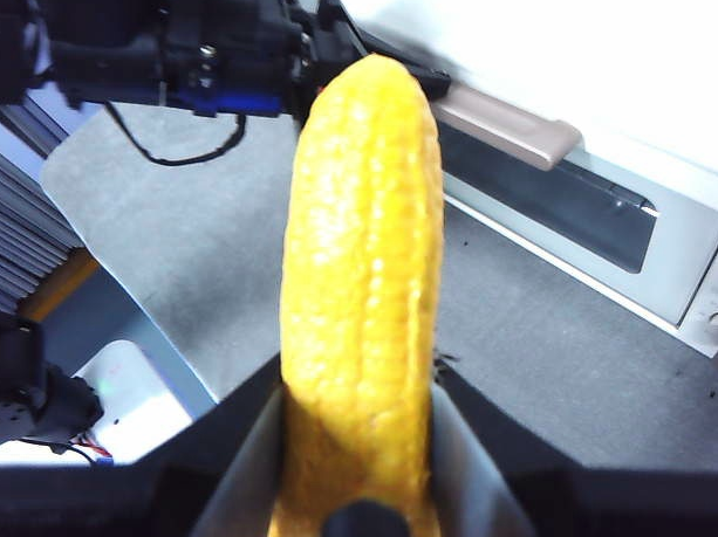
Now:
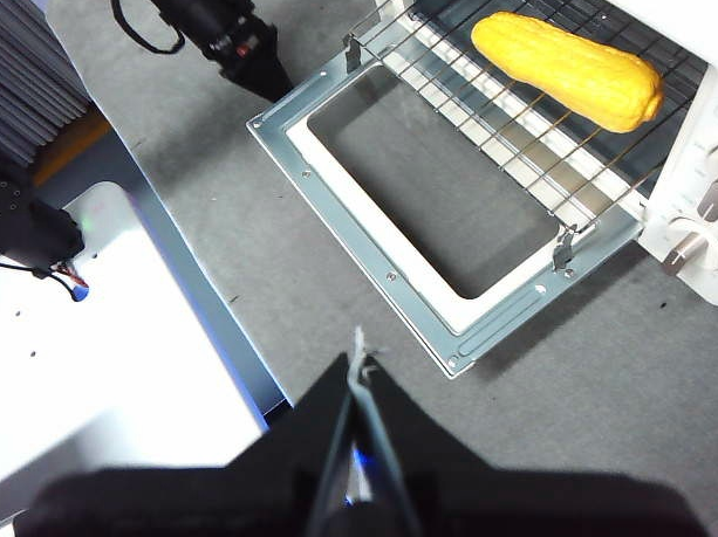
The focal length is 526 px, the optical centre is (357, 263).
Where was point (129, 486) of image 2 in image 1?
on the gripper
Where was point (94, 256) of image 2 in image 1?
[115, 422]
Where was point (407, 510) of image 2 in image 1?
on the gripper
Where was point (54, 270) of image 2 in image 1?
[74, 443]
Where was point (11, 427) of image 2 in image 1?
out of view
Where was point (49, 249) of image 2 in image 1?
[67, 422]
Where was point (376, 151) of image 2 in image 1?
hidden
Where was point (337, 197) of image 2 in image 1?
hidden
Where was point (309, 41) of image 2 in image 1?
hidden
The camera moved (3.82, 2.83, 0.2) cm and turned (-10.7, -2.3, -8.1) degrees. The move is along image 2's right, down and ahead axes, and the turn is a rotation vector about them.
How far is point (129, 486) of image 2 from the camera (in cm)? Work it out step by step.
In image 1: it moves with the camera, so can't triangulate
Estimated depth ≈ 5.5 cm
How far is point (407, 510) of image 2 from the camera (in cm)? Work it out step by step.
In image 1: it moves with the camera, so can't triangulate
Estimated depth ≈ 7.3 cm
